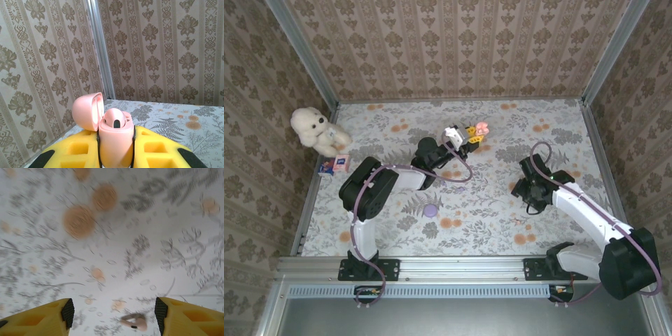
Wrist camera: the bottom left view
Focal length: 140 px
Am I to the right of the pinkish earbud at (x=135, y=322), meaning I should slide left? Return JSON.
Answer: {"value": false}
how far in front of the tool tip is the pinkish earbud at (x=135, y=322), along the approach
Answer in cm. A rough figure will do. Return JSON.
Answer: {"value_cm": 5}
